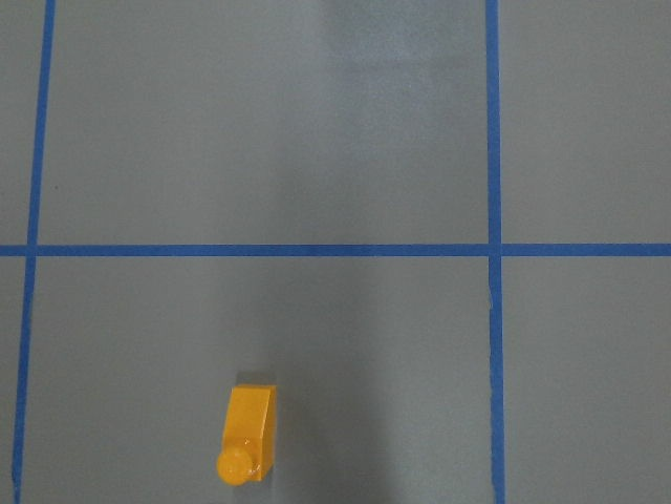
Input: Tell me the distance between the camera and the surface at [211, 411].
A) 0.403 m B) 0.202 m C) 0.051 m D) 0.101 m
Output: A
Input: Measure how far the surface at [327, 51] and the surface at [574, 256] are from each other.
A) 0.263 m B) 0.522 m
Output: A
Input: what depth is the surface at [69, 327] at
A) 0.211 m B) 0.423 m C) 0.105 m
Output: B
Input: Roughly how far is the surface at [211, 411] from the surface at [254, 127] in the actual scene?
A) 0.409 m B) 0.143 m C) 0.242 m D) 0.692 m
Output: C
